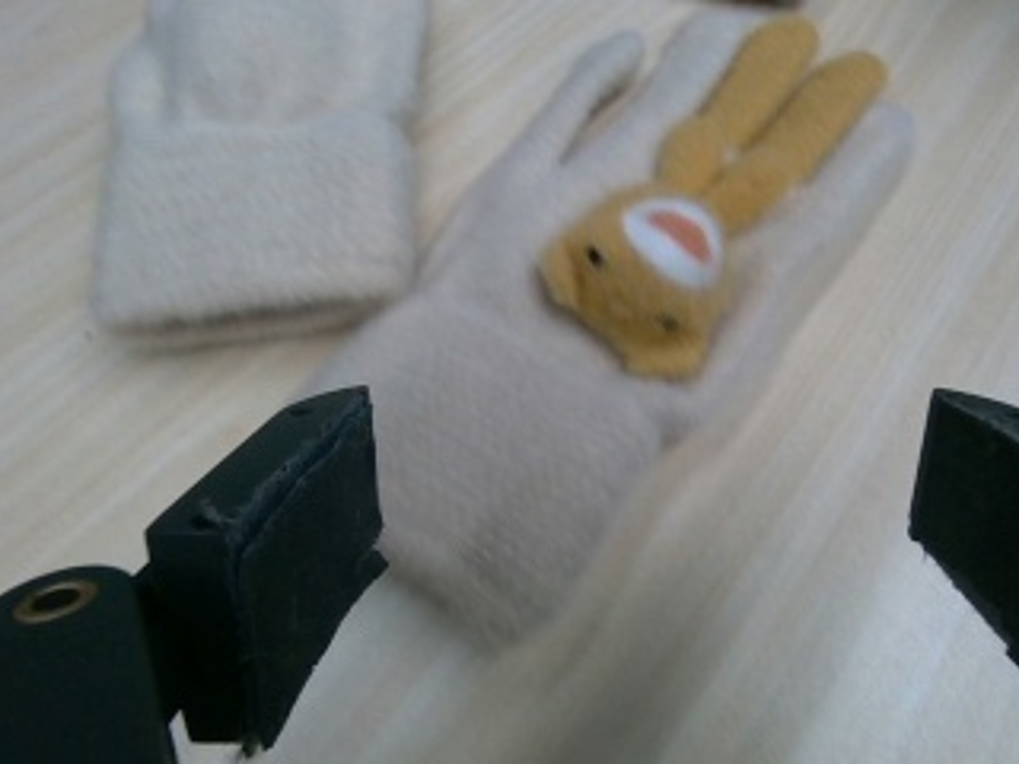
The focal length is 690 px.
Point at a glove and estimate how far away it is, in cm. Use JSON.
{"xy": [256, 218], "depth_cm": 15.6}
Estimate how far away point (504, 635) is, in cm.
12.6
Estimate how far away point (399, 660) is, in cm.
13.6
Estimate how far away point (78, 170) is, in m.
0.20
